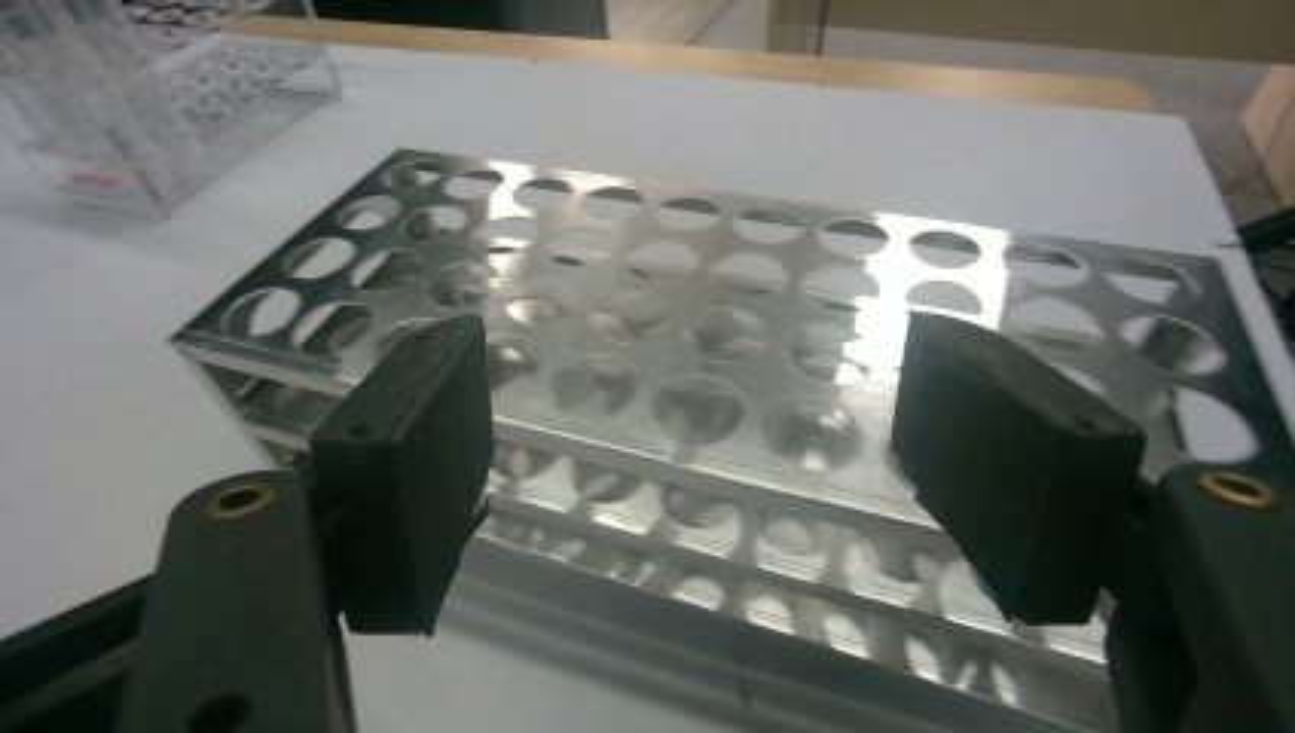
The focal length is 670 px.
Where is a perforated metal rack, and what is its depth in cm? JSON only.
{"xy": [694, 313], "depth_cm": 15.8}
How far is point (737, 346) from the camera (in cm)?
15.0
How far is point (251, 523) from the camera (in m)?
0.064
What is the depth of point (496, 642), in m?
0.182
